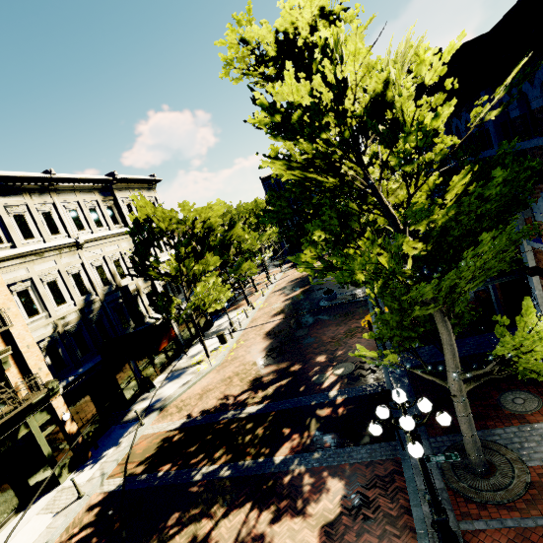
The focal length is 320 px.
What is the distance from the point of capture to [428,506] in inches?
298

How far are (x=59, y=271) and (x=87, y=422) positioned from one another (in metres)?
8.07

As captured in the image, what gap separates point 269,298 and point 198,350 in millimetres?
10074

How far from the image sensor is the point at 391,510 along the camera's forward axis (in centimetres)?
789

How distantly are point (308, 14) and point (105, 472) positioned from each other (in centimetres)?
2012

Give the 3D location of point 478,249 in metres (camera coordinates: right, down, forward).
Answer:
(3.62, -0.38, 5.58)

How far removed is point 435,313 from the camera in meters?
7.22

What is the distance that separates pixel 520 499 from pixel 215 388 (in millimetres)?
13502

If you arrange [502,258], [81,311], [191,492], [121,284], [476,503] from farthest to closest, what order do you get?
[121,284] > [81,311] > [191,492] > [476,503] > [502,258]

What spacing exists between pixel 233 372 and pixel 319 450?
8.98m

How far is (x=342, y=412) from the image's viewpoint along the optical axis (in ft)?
39.0

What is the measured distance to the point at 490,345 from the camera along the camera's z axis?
40.3 feet

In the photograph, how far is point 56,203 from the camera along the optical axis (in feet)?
59.4

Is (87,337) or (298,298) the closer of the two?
(87,337)

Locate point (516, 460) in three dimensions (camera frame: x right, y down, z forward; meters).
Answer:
(5.92, 4.56, 7.82)

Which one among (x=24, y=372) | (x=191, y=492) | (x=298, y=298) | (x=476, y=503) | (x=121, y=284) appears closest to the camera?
(x=476, y=503)

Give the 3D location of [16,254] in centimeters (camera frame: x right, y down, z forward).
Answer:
(-1228, -81, 1495)

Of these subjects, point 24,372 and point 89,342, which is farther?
point 89,342

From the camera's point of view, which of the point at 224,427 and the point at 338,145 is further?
the point at 224,427

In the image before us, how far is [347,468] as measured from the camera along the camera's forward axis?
949 cm

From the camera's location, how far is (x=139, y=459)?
13.7m

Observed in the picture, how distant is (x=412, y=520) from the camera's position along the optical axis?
24.7 feet

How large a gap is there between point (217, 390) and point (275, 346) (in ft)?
15.0
